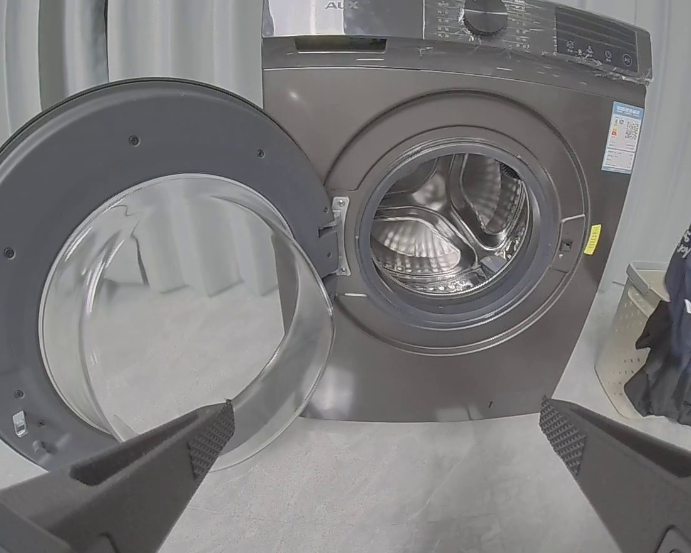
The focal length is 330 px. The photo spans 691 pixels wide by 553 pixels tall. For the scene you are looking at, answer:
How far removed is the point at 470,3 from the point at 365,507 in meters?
0.84

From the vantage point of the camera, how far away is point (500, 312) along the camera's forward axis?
55.2 centimetres

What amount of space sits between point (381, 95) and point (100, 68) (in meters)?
1.03

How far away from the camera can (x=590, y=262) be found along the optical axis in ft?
1.59

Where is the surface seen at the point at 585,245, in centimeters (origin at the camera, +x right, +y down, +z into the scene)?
(41.0, -4.6, 46.8)

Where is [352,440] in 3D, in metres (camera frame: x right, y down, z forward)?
(0.011, 0.370, 0.700)

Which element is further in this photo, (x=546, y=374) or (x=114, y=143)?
(x=546, y=374)

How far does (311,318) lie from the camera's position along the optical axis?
1.292ft

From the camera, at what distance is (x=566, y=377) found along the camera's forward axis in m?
0.79

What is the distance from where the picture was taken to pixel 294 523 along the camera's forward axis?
53.9 centimetres

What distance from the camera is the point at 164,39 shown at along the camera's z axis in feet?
2.52

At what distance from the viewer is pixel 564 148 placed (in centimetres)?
40.0

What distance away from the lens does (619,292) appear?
3.745 feet

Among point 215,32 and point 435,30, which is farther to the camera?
point 215,32

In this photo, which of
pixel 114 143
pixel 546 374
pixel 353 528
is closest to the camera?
pixel 114 143

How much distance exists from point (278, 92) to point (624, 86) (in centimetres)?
51.9

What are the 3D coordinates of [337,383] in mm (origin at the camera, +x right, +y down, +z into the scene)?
(-20, 220, 665)

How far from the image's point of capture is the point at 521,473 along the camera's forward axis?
0.58m

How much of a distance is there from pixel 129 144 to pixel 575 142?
552 mm

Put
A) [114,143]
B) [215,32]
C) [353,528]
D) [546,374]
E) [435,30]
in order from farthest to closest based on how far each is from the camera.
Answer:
[215,32] > [546,374] > [353,528] > [435,30] > [114,143]

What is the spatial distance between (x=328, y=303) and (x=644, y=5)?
1377 millimetres

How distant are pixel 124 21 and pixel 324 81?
916mm

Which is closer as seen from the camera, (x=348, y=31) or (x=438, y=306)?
(x=348, y=31)
